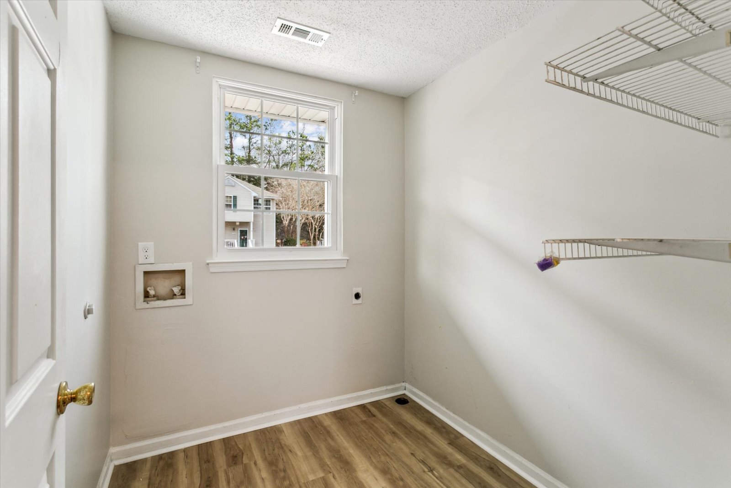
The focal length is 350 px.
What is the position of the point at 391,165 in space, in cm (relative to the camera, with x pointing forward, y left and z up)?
(294, -21, 65)

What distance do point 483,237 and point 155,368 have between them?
2.16 m

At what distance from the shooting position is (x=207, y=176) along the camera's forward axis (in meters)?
2.29

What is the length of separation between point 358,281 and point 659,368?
6.08 ft

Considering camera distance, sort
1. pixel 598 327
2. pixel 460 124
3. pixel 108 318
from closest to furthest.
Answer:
pixel 598 327
pixel 108 318
pixel 460 124

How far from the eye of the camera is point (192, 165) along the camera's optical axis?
7.35 ft

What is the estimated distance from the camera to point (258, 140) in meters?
2.51

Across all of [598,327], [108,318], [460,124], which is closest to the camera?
[598,327]

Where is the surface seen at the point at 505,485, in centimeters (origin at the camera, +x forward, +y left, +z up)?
(185, -73, -126)

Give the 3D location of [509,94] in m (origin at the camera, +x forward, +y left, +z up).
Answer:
(2.05, -0.83, 0.86)

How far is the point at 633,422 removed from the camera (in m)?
1.51

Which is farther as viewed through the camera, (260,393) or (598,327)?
(260,393)

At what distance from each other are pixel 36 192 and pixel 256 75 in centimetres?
211

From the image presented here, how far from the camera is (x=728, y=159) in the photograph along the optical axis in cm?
125

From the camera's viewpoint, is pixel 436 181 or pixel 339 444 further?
pixel 436 181

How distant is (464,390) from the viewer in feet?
7.73

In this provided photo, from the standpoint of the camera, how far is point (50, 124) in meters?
0.71

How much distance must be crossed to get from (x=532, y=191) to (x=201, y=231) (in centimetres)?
199

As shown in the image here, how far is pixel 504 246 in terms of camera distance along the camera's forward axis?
2074 millimetres

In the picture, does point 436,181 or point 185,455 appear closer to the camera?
point 185,455

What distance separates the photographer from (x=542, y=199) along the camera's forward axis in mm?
1867

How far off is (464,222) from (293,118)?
4.81 feet

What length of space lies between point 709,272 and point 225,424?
2639 mm
